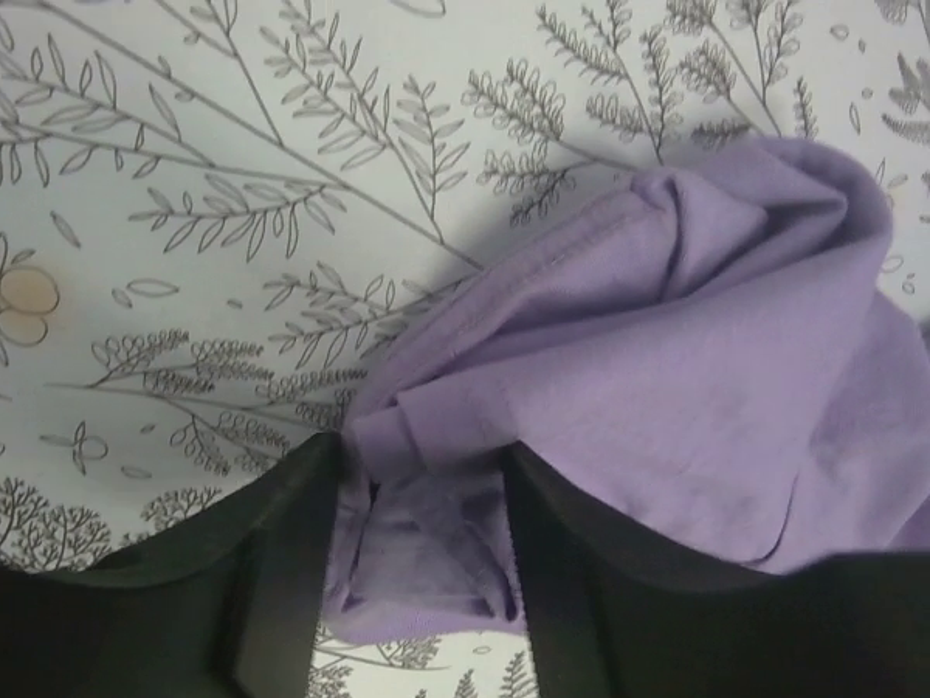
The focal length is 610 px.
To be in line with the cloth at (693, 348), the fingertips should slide 2.4 inches right.
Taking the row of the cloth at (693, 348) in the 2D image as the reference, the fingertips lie below it.
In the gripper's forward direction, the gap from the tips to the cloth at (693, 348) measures 0.4 inches.
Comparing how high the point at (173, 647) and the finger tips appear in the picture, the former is lower.
